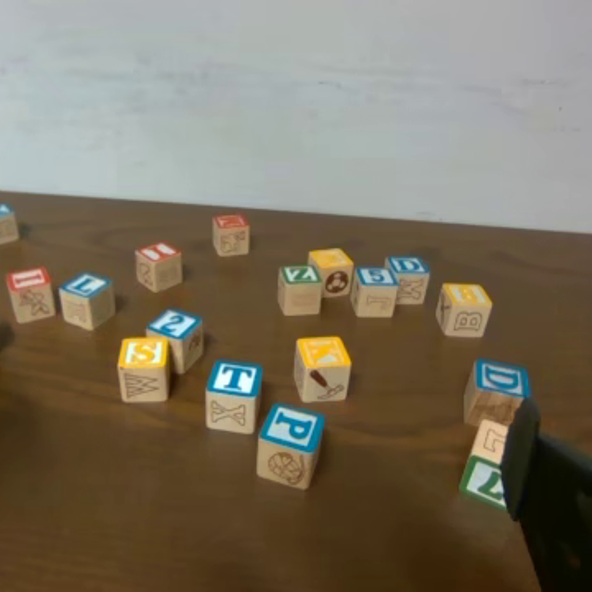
> If the paler cube at column 232, row 387 had been mistakenly moved to exactly where the yellow block at column 324, row 354 is, which way would it need to go back in the image, left or right?
left
> With a barrier placed midway between the paler cube at column 232, row 387 and the yellow block at column 324, row 354, which side of it in the image, left or right, would the arm reach to grab the paler cube at column 232, row 387?
left
